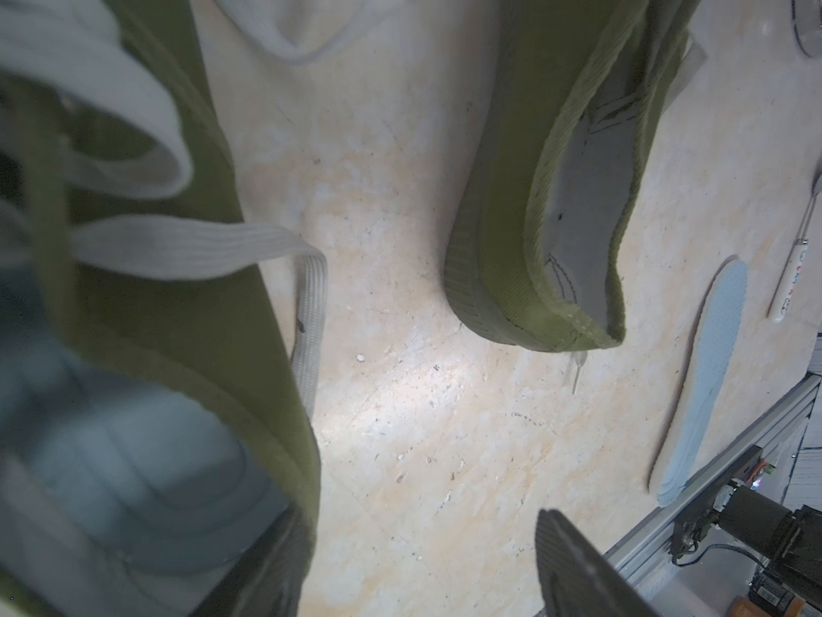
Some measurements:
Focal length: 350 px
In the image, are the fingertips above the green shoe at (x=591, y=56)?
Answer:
No.
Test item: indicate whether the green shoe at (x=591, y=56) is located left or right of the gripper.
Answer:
Right, I think.
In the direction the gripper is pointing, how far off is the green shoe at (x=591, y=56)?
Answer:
I'd say 5.7 centimetres.
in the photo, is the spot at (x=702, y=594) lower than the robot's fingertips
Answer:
Yes.
